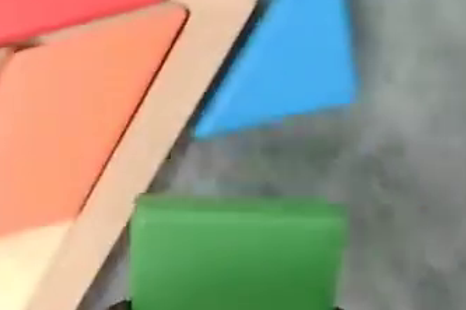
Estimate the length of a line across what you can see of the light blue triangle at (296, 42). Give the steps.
True size ≈ 2.4 cm
Edge pixels: (259, 21), (358, 79)
Size in pixels = √((358 - 259)² + (79 - 21)²) = 115 px
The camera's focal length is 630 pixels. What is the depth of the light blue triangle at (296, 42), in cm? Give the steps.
Distance = focal length × true size / size in pixels = 630 × 2.4 / 115 = 13.1 cm
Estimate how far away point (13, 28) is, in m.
0.123
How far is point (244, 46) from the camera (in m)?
0.132
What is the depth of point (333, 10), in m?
0.126
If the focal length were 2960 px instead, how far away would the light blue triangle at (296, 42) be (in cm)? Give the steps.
Distance = focal length × true size / size in pixels = 2960 × 2.4 / 115 = 61.8 cm
